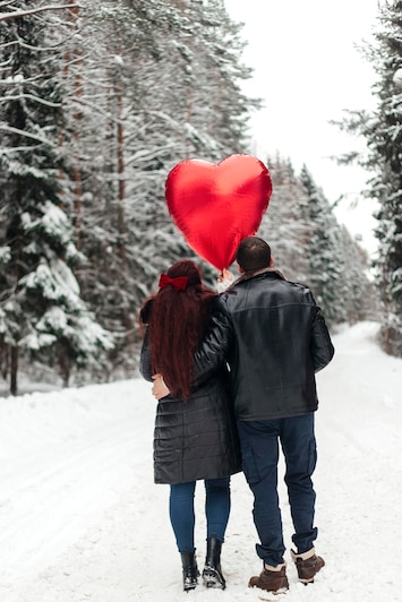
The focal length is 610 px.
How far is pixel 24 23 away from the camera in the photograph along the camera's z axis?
14.5 m

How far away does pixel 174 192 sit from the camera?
5632 mm

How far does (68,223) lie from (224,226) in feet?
36.2

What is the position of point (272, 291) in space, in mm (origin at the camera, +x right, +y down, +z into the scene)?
(452, -61, 3893)

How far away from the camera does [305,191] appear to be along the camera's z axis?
5847 cm

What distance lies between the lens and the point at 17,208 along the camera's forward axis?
52.7 ft

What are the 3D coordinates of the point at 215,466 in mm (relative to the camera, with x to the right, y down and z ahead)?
(93, 1050, 3866)

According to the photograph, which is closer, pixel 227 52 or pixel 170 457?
pixel 170 457

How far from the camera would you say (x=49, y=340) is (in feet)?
50.9

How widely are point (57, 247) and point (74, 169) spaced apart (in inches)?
124

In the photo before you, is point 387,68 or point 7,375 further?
point 7,375

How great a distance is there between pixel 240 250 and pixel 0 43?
12.4 m

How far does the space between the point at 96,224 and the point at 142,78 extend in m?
6.12

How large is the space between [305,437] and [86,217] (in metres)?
18.2

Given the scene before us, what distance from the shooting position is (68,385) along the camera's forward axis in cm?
1795

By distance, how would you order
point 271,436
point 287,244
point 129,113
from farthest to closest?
point 287,244, point 129,113, point 271,436

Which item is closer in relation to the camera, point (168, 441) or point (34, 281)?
point (168, 441)

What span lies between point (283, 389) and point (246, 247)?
3.16 feet

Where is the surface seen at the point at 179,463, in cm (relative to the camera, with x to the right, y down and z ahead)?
(-14, 103, 386)

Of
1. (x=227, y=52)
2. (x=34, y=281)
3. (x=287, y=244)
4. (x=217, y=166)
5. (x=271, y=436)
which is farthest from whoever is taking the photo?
(x=287, y=244)

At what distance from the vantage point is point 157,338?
3902mm

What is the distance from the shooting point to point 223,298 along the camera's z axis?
156 inches

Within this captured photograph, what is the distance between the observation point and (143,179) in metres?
21.8
